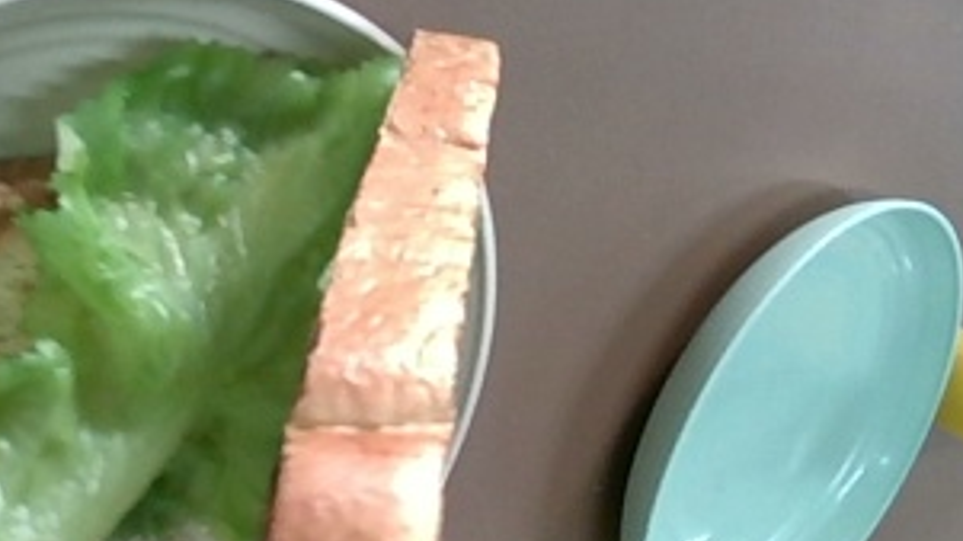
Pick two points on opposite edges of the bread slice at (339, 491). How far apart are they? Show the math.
True size ≈ 1.6 cm
Edge pixels: (280, 478), (439, 514)
Size in the image = √((439 − 280)² + (514 − 478)²) = 163 px
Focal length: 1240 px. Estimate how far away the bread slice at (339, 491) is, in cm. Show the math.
Distance from the camera = focal length × true size ÷ size in the image = 1240 × 1.6 ÷ 163 = 12.2 cm
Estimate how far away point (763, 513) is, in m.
0.510
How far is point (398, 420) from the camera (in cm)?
12.9
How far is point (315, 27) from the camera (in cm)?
24.5
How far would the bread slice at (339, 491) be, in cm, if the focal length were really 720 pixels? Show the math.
Distance from the camera = focal length × true size ÷ size in the image = 720 × 1.6 ÷ 163 = 7.1 cm
